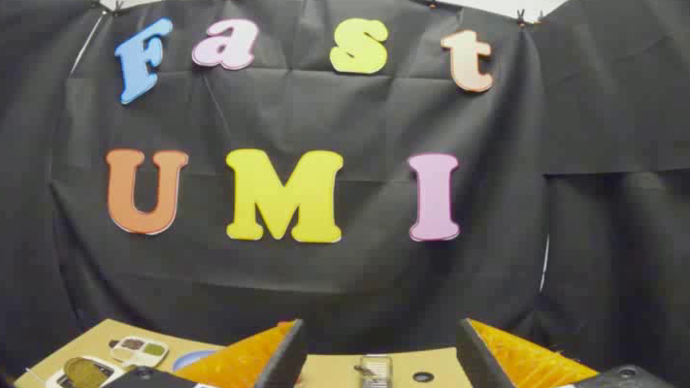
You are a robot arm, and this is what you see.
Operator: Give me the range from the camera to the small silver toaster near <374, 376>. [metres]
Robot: 0.599 m.
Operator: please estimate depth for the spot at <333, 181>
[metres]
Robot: 0.973 m.
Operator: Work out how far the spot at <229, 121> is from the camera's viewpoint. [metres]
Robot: 0.945 m.
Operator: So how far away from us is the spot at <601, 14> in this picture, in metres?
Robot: 0.563 m.
